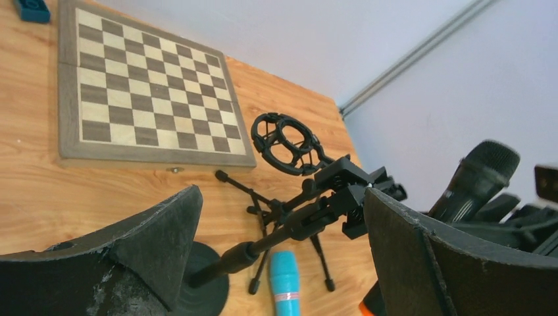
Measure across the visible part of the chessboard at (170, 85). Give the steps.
True span ≈ 29.3 cm
Edge pixels: (58, 84), (232, 86)
Apparent span = √((232 - 58)² + (86 - 84)²) = 174 px
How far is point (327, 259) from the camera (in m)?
0.552
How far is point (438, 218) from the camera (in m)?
0.309
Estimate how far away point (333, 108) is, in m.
0.916
